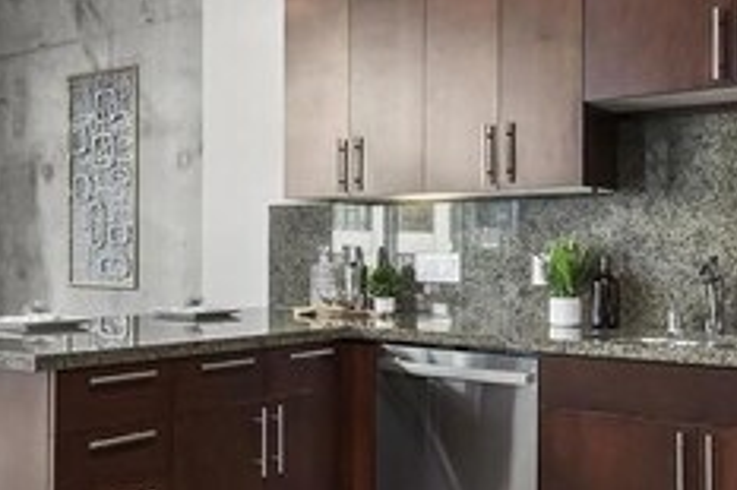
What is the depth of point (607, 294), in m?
3.348
